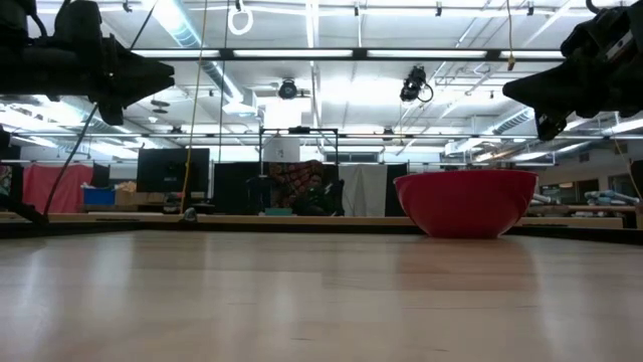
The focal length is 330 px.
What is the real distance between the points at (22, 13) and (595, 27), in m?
0.68
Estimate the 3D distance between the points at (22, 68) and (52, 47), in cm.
4.1
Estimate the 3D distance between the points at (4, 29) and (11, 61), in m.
0.05
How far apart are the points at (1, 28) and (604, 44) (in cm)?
68.8
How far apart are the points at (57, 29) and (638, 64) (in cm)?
62.1
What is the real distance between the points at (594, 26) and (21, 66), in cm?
65.4
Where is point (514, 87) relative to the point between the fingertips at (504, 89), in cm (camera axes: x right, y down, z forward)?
0.6, 0.0, -1.0
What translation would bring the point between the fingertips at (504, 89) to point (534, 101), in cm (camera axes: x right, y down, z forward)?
3.4, 1.4, -0.4
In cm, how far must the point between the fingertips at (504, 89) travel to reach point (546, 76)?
4.2
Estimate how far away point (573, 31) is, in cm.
40.0
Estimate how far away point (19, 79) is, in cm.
37.3
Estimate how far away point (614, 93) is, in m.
0.35
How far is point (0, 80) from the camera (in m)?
0.37
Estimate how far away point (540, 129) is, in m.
0.46
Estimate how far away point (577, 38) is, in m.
0.40
